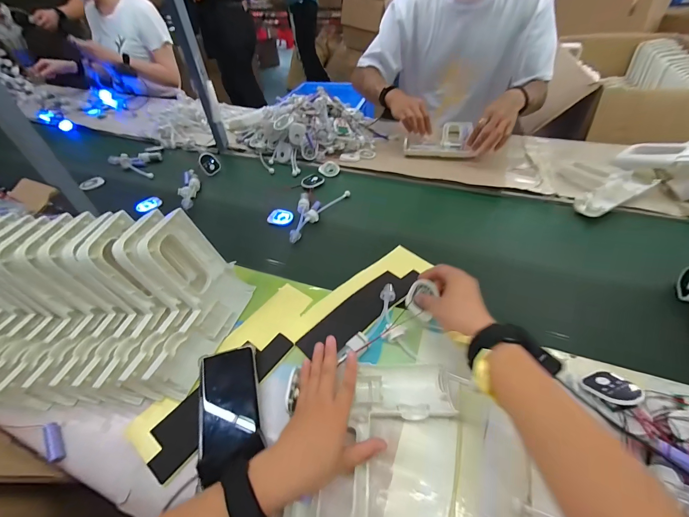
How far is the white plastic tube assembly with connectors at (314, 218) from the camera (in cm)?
70.3
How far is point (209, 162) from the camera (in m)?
0.826
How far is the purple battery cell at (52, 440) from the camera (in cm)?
37.7
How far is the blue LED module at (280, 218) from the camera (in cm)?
69.8
